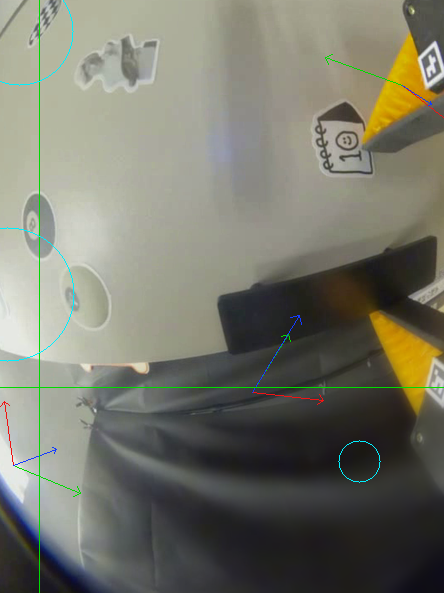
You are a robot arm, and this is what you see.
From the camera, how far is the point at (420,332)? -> Estimated at 8.4cm.
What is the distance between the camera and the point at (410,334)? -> Somewhere near 9.2cm.
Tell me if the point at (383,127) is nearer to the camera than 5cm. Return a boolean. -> false
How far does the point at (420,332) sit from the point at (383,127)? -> roughly 9.8cm
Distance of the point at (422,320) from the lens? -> It's roughly 9.0cm from the lens.
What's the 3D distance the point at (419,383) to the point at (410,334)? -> About 2.3cm, straight-line.
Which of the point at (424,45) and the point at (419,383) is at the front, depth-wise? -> The point at (424,45) is closest.
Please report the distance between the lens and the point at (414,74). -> Its depth is about 5.3cm.
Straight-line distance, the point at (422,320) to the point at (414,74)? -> Estimated: 10.7cm.
